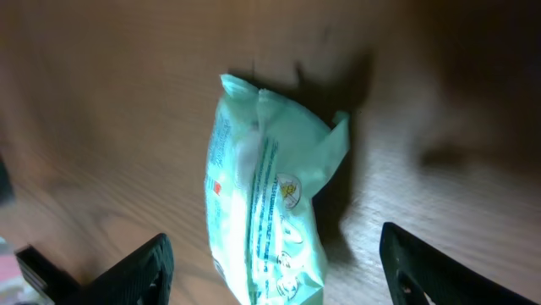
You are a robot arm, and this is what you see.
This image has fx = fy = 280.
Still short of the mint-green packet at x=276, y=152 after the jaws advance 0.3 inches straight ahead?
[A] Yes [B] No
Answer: A
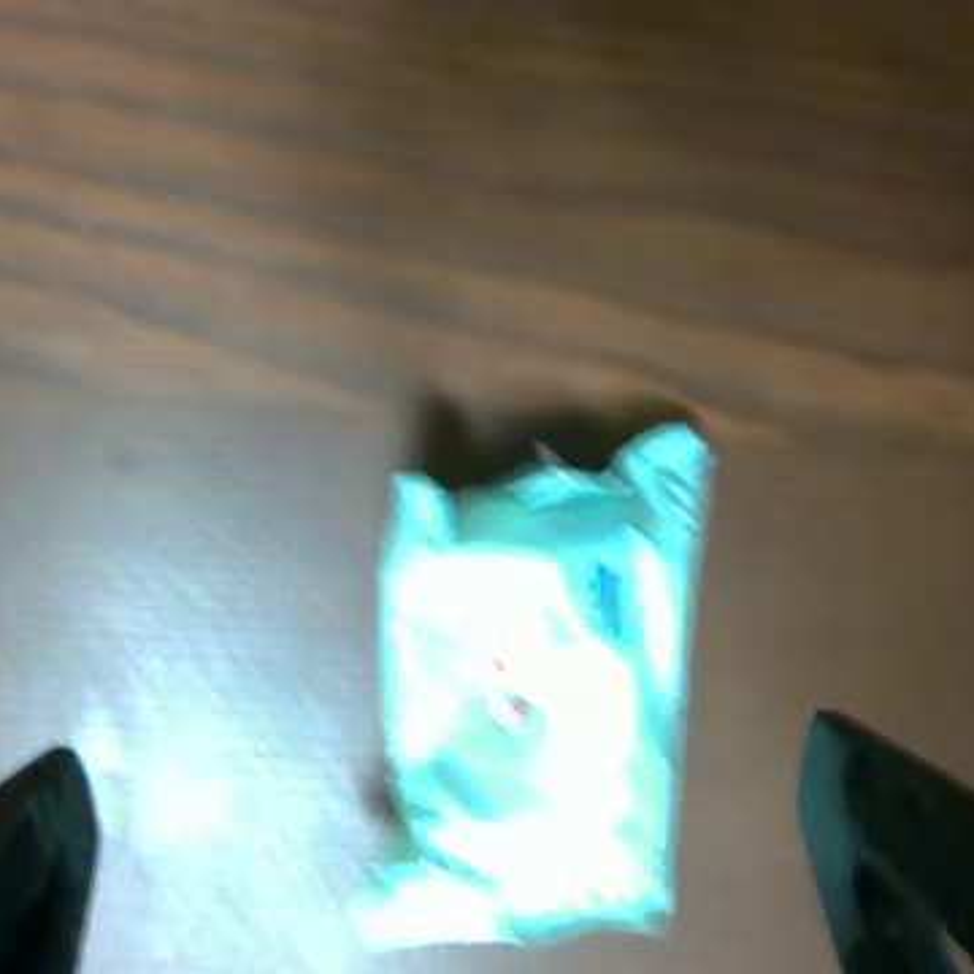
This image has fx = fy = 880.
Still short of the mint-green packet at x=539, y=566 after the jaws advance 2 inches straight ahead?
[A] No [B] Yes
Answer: B
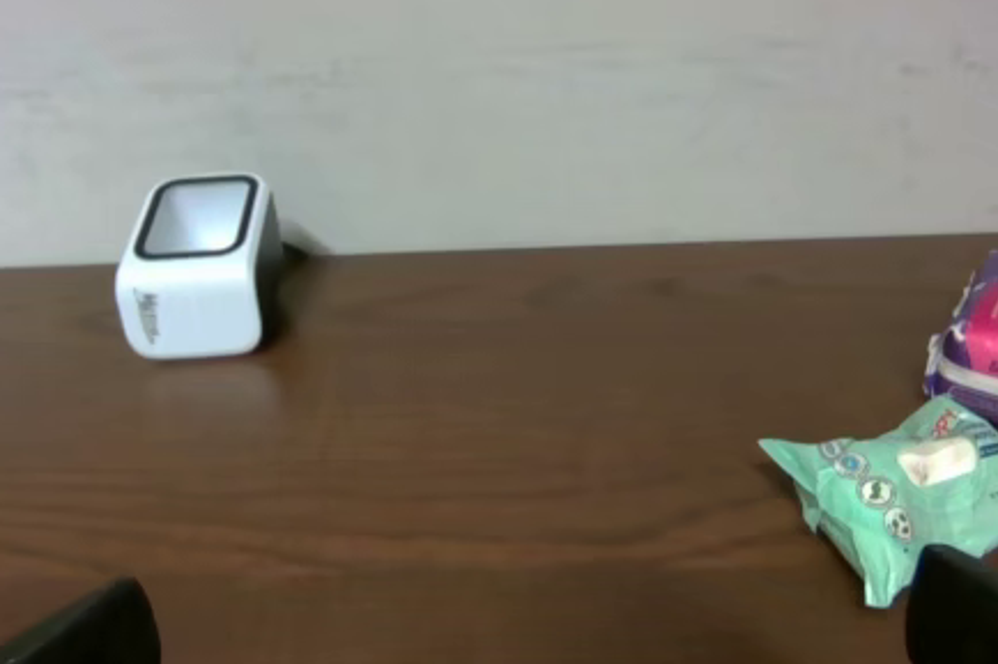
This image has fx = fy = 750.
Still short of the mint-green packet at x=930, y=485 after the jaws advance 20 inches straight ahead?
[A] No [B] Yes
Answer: A
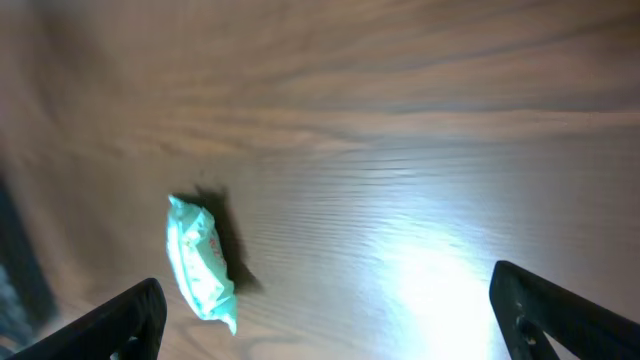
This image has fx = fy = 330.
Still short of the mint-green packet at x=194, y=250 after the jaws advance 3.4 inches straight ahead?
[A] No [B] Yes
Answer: B
